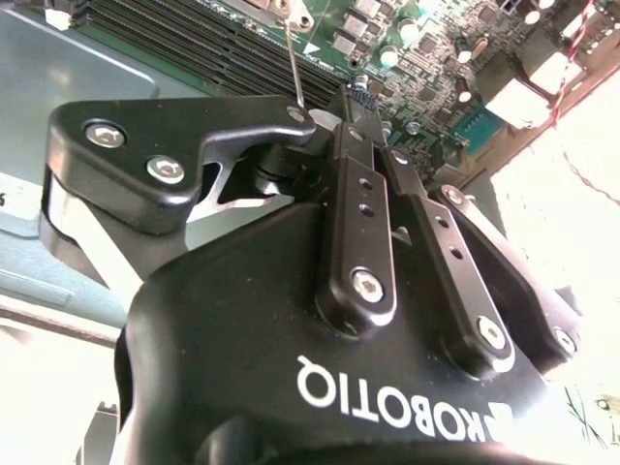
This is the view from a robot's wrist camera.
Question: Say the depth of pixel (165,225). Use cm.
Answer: 7.2 cm

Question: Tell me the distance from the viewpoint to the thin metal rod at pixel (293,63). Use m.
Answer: 0.195 m

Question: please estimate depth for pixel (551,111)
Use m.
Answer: 0.176 m

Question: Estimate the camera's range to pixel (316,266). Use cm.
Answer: 7.0 cm

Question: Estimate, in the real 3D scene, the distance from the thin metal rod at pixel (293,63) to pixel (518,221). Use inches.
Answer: 5.2 in

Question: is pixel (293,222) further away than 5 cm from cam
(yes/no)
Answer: yes

